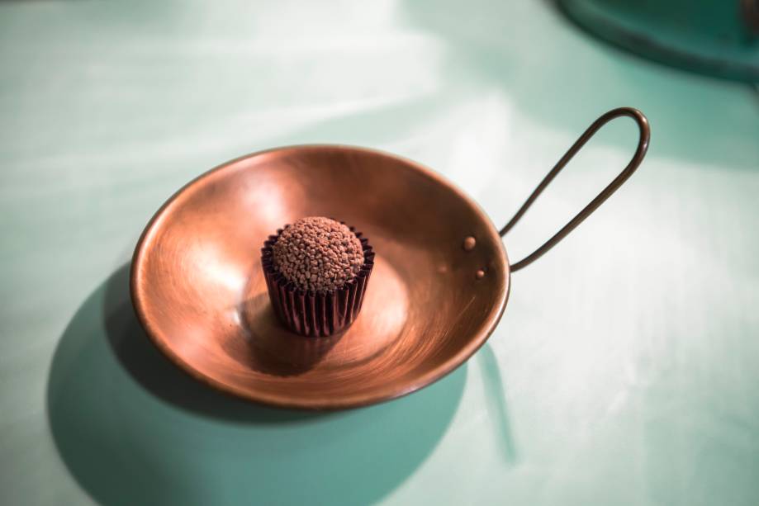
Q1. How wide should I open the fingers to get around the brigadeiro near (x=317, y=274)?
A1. 32 millimetres

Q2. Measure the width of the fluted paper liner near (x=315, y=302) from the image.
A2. 35 millimetres

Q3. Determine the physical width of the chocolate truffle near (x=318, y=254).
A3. 27 millimetres

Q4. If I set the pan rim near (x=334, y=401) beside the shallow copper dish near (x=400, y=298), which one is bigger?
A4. the shallow copper dish

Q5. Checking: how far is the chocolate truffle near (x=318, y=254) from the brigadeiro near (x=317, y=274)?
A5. 6 millimetres

